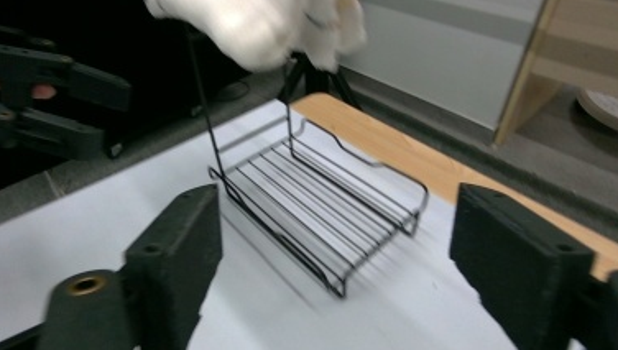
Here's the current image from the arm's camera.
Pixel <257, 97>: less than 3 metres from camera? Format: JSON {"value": true}
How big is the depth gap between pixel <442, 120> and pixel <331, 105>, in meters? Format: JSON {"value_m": 0.947}
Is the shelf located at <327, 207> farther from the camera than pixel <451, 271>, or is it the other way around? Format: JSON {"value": "shelf located at <327, 207>"}
